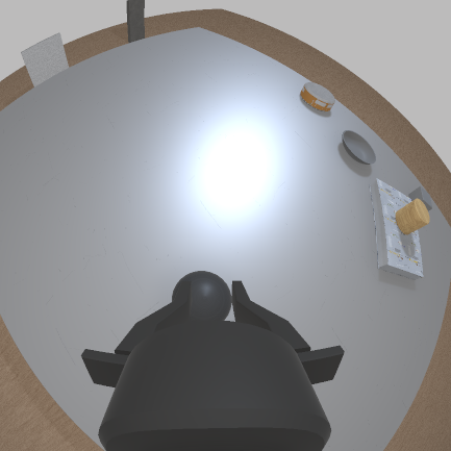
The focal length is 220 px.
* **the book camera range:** 30cm
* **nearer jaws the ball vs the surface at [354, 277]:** the ball
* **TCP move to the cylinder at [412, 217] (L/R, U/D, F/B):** right by 34cm, up by 5cm, forward by 11cm
